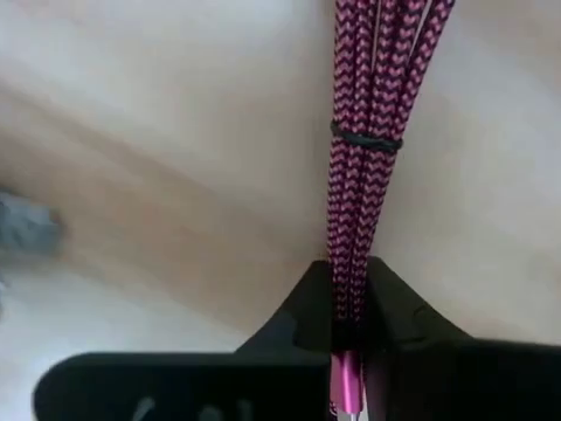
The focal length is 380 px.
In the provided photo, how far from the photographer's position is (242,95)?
0.333 ft

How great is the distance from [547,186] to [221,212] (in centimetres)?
9.9

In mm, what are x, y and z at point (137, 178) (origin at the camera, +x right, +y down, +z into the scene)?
(-40, -9, 107)

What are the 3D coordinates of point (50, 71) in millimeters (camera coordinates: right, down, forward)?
(-59, -36, 99)

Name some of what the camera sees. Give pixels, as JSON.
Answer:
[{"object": "braided magenta-pink cable", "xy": [375, 104]}]

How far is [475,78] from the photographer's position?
4.01 inches

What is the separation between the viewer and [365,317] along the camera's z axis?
70mm

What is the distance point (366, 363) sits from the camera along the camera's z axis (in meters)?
0.070

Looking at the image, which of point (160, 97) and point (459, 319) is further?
point (459, 319)

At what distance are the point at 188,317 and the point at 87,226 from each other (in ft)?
0.133

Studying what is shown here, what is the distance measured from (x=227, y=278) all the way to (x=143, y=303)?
2.7 centimetres

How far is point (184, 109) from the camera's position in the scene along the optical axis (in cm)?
10.2

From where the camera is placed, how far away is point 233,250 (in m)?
0.113

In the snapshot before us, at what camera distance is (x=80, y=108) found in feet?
0.332

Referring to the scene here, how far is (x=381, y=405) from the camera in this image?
0.063m

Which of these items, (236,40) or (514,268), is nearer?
(236,40)

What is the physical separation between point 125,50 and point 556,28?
116 mm
